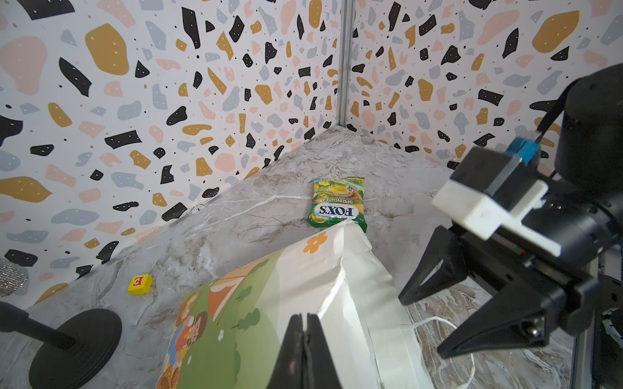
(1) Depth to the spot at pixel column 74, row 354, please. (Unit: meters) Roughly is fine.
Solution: 0.33 meters.
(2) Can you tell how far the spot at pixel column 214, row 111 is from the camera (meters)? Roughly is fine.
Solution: 0.52 meters.
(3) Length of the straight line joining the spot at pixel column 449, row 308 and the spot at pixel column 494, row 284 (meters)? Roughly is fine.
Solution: 0.22 meters.
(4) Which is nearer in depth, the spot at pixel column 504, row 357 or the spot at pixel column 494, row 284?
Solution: The spot at pixel column 494, row 284.
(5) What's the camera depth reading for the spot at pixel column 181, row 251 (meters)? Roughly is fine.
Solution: 0.48 meters.
